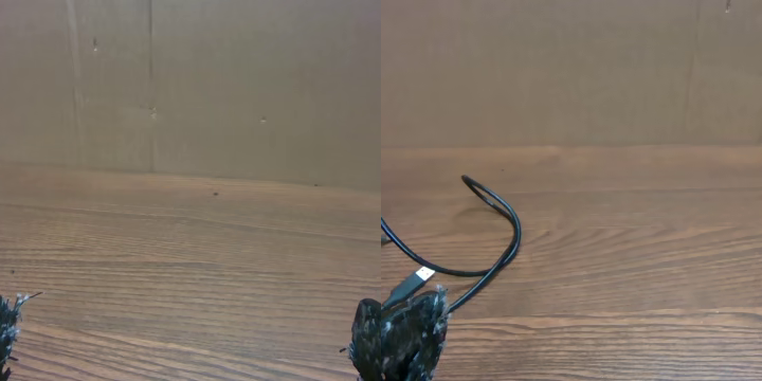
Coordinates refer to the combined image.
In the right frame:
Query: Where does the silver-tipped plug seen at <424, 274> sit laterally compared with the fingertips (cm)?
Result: Left by 18.6 centimeters.
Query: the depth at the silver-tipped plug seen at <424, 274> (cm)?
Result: ~32.9 centimeters.
